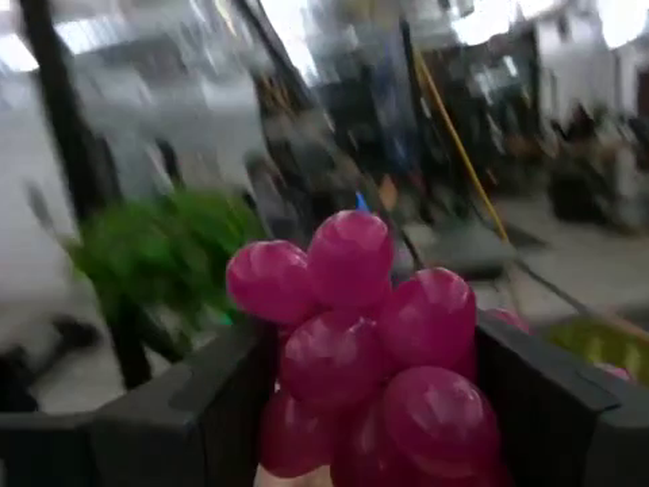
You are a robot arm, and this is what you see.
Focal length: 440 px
how far away is the surface at column 527, row 241 from the camera in this shot
Report lengths in meters. -> 4.16 m
Which has the larger distance to the camera, the surface at column 47, row 380 or the surface at column 118, row 33? -> The surface at column 118, row 33
Find the distance between the surface at column 563, row 240 and the camera. Report lengths in meters. -> 4.02 m
Is it the case that the surface at column 242, row 420 lies farther from the camera than the surface at column 644, row 303? -> Nope
What's the spatial distance between the surface at column 644, row 303 and the surface at column 527, row 241, in meters? -> 1.61 m
The surface at column 303, row 375 closer than 0.2 m to the lens? -> Yep
Tell me the distance between the surface at column 303, row 375 and the surface at column 47, row 380. Report lengths in meters. -> 0.85 m
